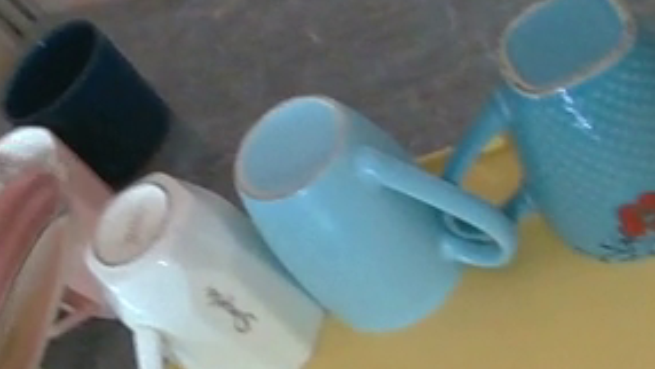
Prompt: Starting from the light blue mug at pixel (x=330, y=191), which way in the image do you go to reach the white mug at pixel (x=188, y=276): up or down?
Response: down

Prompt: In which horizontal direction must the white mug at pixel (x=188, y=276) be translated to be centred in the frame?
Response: right

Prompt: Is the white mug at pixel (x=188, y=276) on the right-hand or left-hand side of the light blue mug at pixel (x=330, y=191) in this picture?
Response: left

